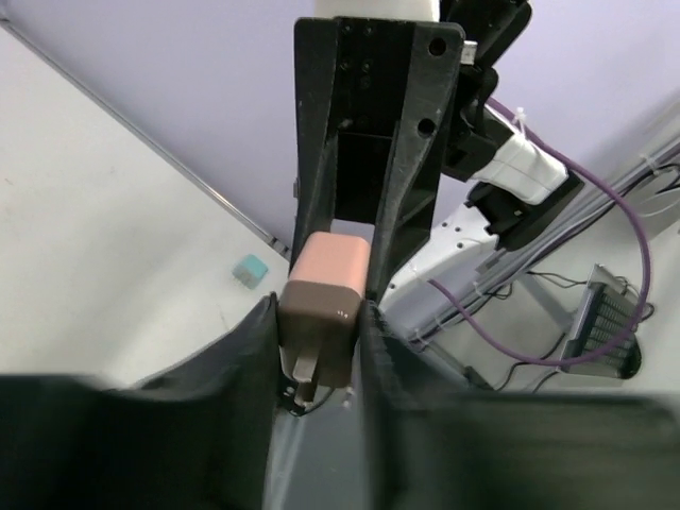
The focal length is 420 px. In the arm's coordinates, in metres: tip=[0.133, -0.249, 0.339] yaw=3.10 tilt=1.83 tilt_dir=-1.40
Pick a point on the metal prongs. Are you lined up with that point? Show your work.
Metal prongs: pixel (305, 375)
Spot straight below the gripper: (321, 307)
Error right in the picture ≈ 0.003 m
Error up in the picture ≈ -0.024 m
Picture right, in the arm's axes = (cos(yaw), sin(yaw)) = (cos(3.10), sin(3.10)) = (-0.999, 0.042)
Picture up, in the arm's axes = (-sin(yaw), cos(yaw)) = (-0.042, -0.999)
Move = error right × picture right + error up × picture up = 0.003 × (-0.999, 0.042) + (-0.024) × (-0.042, -0.999) = (-0.002, 0.024) m
Goal = tip + move = (0.133, -0.249) + (-0.002, 0.024) = (0.131, -0.225) m
Distance to move = √((-0.002)² + 0.024²) = 0.024 m
Lined up (within 0.02 m)? 0.024 ≥ 0.02, so no
